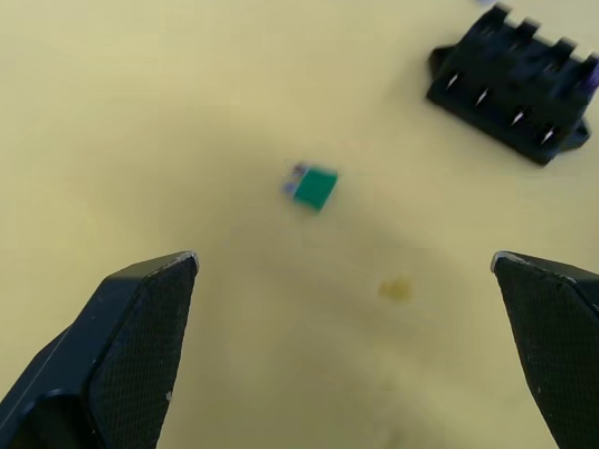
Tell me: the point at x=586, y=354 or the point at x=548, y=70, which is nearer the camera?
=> point at x=586, y=354
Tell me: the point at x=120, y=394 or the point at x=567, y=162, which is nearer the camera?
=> point at x=120, y=394
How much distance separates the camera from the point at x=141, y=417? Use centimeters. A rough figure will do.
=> 7
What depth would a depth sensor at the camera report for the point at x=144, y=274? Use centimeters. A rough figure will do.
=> 8
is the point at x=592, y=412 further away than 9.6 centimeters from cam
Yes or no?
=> no
